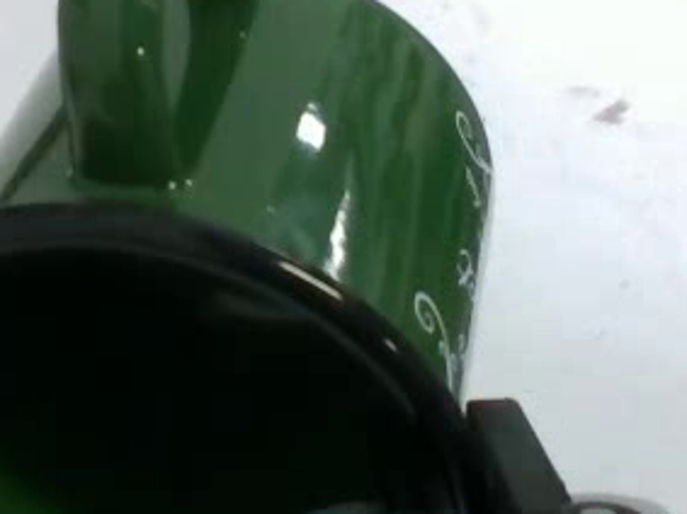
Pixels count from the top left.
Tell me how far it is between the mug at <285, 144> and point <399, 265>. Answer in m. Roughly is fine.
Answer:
0.02
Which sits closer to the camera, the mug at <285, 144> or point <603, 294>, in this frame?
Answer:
mug at <285, 144>
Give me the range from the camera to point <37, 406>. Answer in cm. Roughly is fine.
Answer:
22
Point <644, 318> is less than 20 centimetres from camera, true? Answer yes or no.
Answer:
no
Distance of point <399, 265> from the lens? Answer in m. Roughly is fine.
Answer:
0.18
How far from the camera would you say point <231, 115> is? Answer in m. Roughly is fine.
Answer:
0.18
